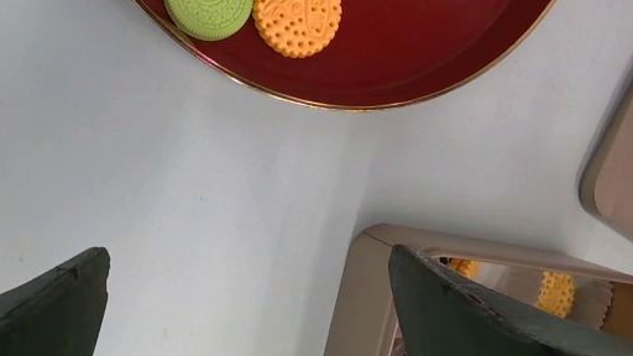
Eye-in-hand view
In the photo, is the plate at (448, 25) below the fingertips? No.
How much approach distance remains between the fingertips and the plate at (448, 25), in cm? Roughly 17.4cm.
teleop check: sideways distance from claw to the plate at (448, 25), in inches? It's 4.5in right.
